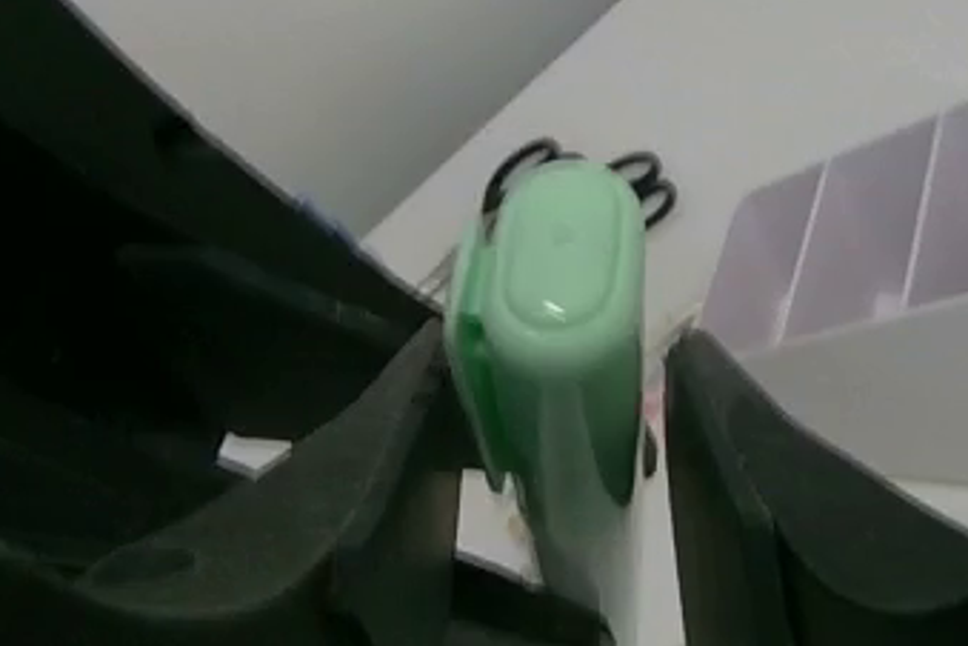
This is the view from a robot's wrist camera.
1. How far left/right must the TCP travel to sit in line with the organiser near 955,367 (inches)? Count right as positive.
5
2. Along the direction of approach, how far does the organiser near 955,367 lie ahead of the tips (inches)?
5
3. Need depth of the green pen near 543,315 from the camera. Report lengths in inches.
4
